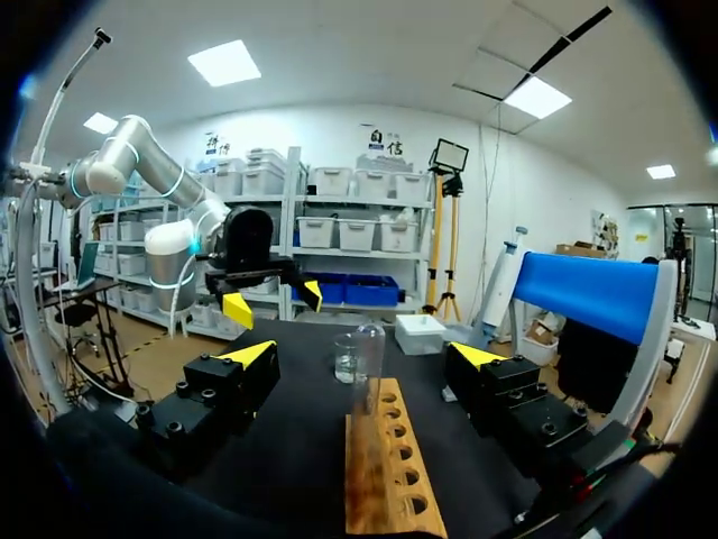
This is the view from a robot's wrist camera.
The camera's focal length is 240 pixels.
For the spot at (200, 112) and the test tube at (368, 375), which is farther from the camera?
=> The spot at (200, 112).
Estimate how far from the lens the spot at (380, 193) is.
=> 1.86 m.
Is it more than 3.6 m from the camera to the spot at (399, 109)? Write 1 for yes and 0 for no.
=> 0
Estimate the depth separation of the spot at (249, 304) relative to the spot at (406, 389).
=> 1.72 m.
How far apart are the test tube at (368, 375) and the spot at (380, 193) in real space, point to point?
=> 1.83 m.
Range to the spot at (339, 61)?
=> 1.53 m.
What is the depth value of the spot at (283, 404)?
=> 0.32 m.
